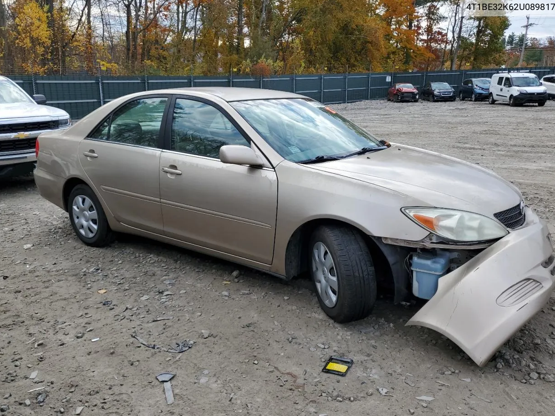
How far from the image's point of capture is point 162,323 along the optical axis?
3823 millimetres

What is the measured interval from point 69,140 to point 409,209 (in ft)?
11.9

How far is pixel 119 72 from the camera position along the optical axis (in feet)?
101

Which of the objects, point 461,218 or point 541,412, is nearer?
point 541,412

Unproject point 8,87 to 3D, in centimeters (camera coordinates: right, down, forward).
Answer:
(-477, -214, 945)

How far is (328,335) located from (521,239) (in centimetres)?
136

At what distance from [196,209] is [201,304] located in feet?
2.49

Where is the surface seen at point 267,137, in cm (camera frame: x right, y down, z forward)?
(-8, -54, 408)

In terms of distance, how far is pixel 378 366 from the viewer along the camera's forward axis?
10.5ft

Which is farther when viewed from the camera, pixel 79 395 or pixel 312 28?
pixel 312 28

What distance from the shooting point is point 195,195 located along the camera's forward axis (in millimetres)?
4267

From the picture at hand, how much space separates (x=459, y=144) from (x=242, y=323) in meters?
11.0

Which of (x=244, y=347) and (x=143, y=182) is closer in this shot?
(x=244, y=347)

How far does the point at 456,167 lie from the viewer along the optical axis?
4028 millimetres

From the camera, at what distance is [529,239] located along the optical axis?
3.27m

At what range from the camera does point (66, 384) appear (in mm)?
3079

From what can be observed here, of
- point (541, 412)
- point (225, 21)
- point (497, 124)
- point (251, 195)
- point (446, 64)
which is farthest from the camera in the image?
point (446, 64)

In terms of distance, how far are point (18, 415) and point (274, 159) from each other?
2267 mm

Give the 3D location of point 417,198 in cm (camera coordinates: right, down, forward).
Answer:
(87, -6, 333)

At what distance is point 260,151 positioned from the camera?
3969 millimetres

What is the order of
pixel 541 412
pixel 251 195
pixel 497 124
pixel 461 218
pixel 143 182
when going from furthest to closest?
1. pixel 497 124
2. pixel 143 182
3. pixel 251 195
4. pixel 461 218
5. pixel 541 412

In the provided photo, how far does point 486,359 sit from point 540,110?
995 inches

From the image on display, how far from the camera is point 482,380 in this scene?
303cm
